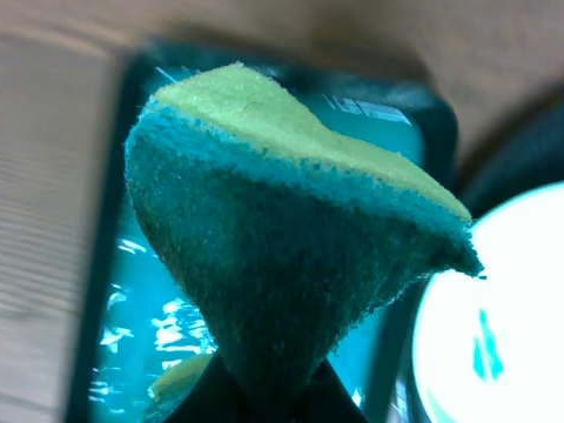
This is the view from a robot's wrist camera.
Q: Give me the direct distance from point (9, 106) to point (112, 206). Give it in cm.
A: About 9.9cm.
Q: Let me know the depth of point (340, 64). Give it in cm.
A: 24.0cm from the camera.
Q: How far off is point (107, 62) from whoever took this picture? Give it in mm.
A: About 243mm.
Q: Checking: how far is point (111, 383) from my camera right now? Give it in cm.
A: Approximately 25.5cm.
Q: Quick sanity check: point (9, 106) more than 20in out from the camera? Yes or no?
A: no
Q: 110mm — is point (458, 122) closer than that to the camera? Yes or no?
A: no
